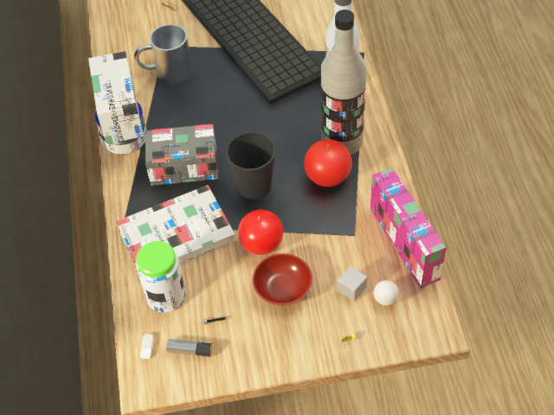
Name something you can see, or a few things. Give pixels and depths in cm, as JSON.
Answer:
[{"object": "box", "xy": [407, 227], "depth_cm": 147.2}, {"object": "ball", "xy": [386, 292], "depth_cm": 147.4}]

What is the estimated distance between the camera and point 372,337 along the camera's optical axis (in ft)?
4.822

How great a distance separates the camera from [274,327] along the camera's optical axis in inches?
58.60

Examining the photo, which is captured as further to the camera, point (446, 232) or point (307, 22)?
point (446, 232)

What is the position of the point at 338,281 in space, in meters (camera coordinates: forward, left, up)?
(1.499, -0.098, -0.119)

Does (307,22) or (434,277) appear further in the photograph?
(307,22)

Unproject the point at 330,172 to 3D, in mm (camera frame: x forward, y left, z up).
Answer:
(1593, -91, 60)

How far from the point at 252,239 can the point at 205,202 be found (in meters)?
0.139

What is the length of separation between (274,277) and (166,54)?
1.627 ft

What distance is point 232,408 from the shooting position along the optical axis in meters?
2.240

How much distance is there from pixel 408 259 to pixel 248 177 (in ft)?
0.983

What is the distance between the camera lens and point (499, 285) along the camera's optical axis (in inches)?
94.75

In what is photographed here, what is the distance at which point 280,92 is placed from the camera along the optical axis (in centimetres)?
176.6

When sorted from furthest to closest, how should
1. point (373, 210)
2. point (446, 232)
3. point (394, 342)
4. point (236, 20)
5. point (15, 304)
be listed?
point (446, 232) → point (236, 20) → point (15, 304) → point (373, 210) → point (394, 342)

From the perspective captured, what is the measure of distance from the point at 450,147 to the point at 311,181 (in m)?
1.123

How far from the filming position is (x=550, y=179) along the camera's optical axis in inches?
102.36

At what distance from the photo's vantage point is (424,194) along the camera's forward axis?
2.590 m

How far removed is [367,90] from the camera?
1780 mm
